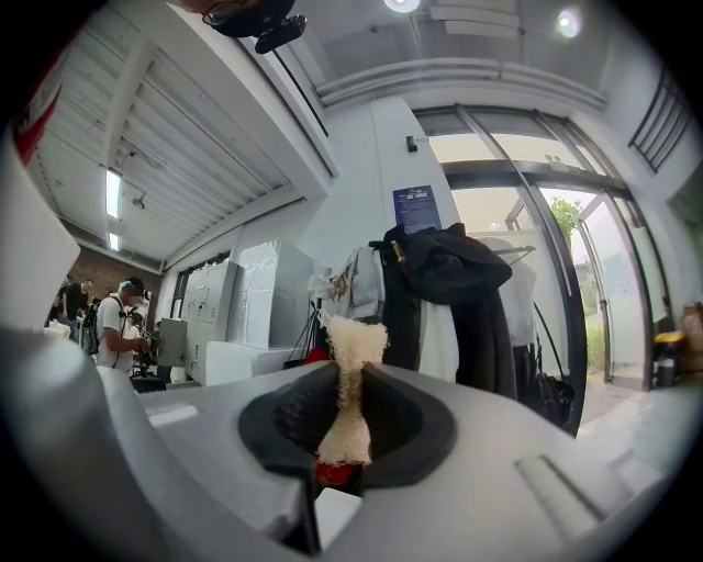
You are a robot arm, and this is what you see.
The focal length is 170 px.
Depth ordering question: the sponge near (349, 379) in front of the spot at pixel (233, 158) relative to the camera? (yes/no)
Yes
